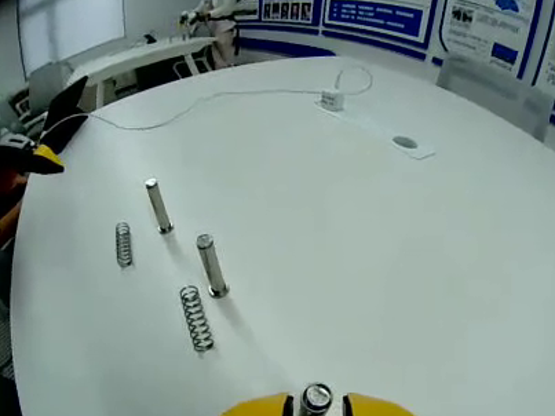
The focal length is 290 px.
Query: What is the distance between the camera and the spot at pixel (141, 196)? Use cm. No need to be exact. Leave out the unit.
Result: 33
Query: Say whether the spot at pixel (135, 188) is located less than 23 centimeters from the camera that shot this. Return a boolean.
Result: false
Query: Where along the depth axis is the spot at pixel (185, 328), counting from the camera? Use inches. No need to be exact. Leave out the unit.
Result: 8
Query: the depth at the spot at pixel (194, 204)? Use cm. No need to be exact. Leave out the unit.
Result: 31
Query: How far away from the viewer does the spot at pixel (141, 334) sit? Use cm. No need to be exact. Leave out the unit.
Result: 20
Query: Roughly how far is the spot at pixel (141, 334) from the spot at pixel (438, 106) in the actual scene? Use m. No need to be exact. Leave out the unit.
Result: 0.78
